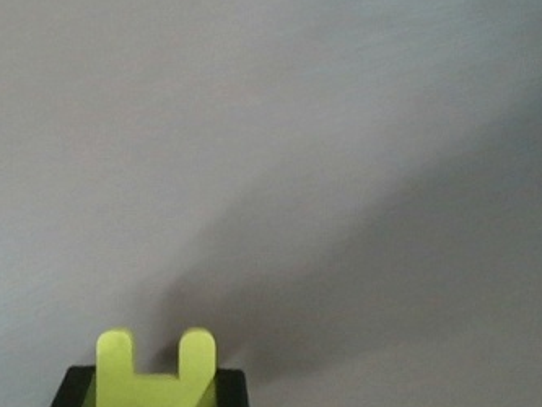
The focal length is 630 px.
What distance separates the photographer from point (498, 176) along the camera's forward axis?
0.180m

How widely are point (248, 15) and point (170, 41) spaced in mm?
23

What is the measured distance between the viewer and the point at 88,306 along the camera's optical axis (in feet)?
0.583

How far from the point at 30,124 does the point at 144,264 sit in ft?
0.171

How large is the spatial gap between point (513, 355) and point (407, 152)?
62 mm

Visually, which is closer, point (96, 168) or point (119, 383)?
point (119, 383)

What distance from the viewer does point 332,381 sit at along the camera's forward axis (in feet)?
0.593

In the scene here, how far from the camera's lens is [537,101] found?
0.589 feet

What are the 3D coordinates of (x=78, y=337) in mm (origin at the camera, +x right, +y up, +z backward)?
(-55, -39, -178)

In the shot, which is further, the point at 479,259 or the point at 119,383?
the point at 479,259

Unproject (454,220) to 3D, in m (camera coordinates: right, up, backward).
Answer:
(0.050, -0.005, -0.180)

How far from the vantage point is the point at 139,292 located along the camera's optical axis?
0.584 ft

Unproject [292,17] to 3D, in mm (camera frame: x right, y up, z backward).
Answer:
(6, 52, -176)

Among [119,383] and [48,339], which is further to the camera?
[48,339]

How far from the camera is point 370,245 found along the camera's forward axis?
180 mm

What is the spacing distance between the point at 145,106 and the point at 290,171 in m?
0.045

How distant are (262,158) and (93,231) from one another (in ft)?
0.172

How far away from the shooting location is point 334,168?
0.178 m

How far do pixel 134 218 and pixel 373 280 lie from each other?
0.226 ft

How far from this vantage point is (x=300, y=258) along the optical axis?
0.588 ft

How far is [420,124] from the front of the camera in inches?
7.04
